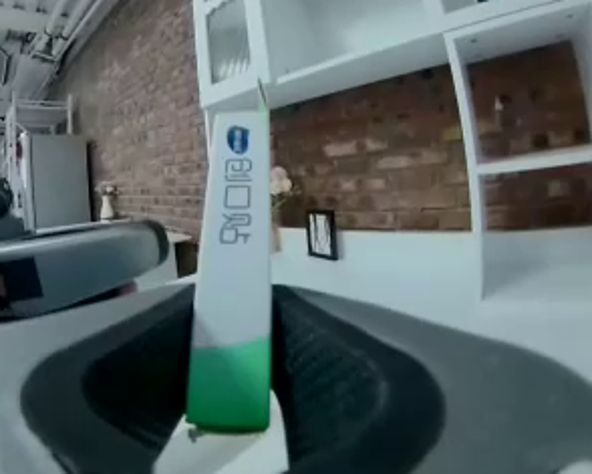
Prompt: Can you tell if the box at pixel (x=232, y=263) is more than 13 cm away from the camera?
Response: No.

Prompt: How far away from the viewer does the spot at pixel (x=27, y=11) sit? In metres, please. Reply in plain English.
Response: The estimated depth of the spot at pixel (x=27, y=11) from the camera is 1.809 m.

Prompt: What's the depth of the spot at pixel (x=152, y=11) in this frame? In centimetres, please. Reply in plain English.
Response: Relative to the camera, the spot at pixel (x=152, y=11) sits at a depth of 146.5 cm.

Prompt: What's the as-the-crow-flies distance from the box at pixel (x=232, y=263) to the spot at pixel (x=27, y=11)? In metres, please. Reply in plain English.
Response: The box at pixel (x=232, y=263) and the spot at pixel (x=27, y=11) are 3.927 m apart.

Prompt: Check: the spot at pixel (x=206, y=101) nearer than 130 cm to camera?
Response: Yes.

